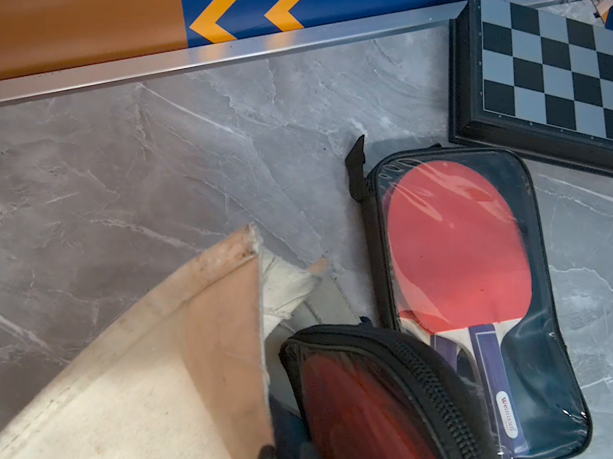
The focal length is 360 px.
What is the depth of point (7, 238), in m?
0.305
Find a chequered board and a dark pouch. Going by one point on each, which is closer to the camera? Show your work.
Chequered board: pixel (572, 76), depth ~ 39.6 cm
Dark pouch: pixel (448, 202), depth ~ 34.5 cm
Comparison: 34.5 < 39.6
Closer: dark pouch
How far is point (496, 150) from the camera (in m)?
0.372
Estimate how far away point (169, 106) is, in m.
0.355
